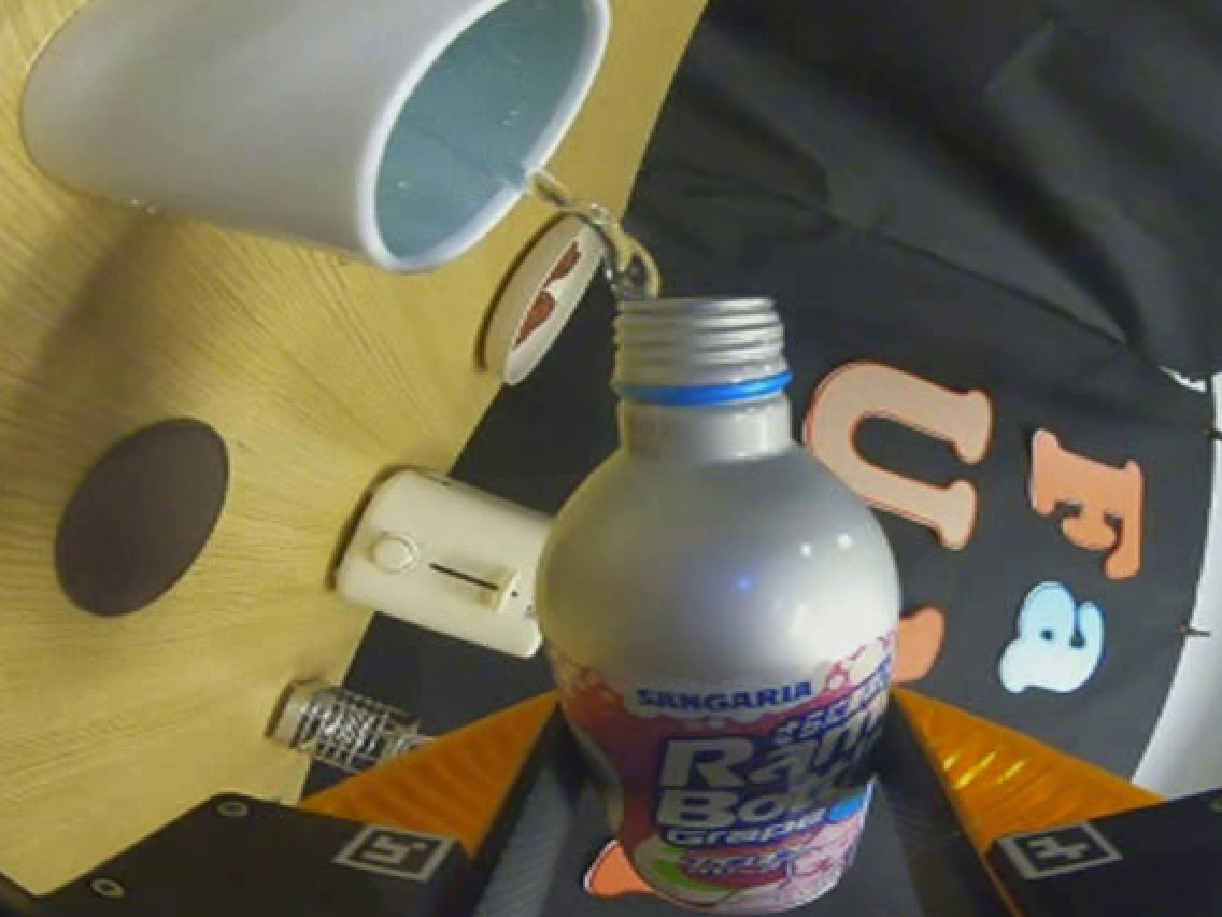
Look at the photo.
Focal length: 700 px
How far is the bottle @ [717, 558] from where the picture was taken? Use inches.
About 4.0 inches.

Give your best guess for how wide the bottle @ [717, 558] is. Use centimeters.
About 6.0 centimeters.

